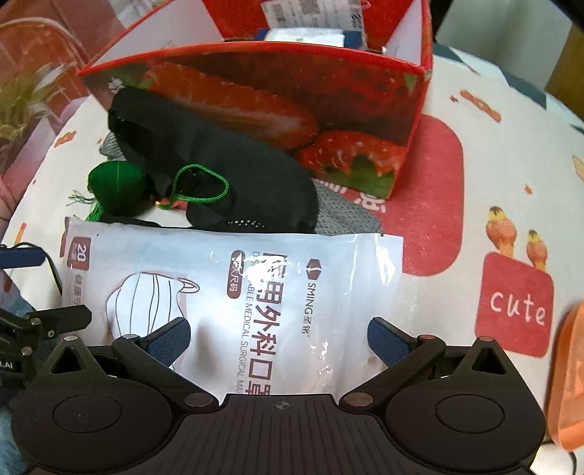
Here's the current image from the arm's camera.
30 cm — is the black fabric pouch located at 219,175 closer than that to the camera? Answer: yes
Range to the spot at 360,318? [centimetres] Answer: 16.0
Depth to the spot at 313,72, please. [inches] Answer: 4.9
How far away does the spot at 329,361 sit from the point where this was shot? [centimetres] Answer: 16.0
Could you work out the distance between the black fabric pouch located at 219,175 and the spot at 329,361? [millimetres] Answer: 153
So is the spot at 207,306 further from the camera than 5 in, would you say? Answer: yes
